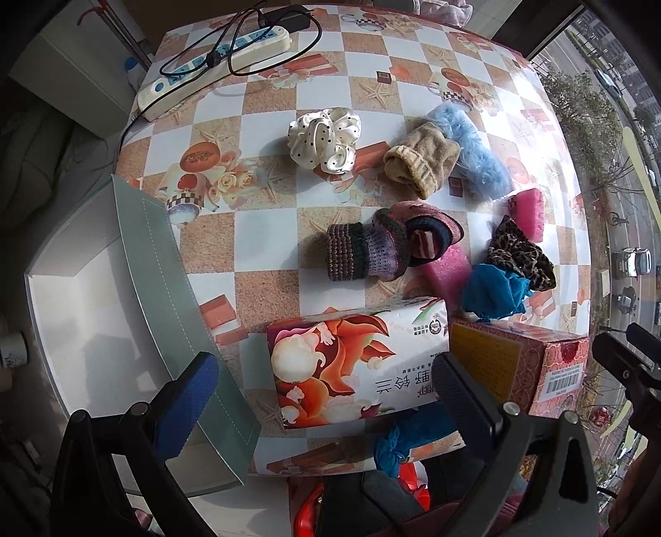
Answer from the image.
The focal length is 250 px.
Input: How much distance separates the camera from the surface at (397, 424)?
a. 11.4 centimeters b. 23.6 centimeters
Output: b
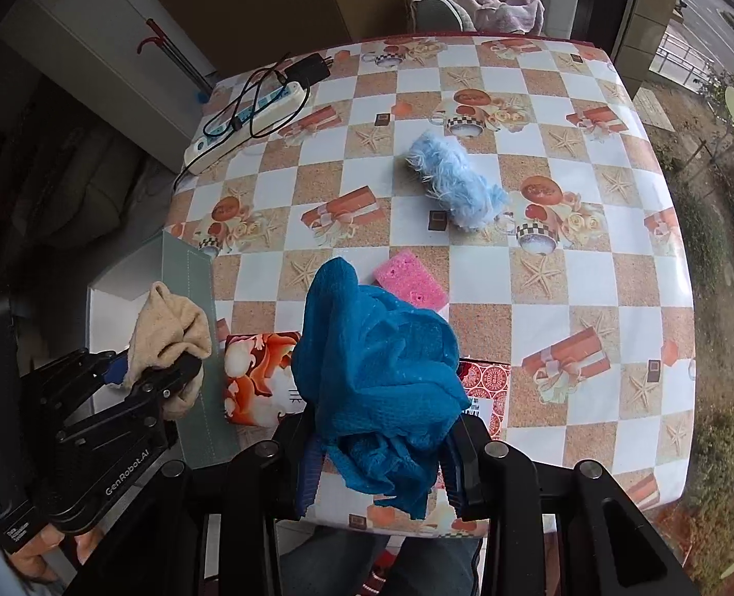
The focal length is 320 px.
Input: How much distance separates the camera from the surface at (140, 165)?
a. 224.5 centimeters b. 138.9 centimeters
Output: b
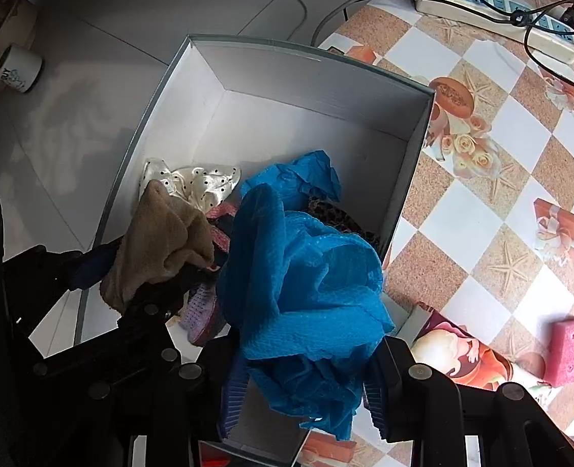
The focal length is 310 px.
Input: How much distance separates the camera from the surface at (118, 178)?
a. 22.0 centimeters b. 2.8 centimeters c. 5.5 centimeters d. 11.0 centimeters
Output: a
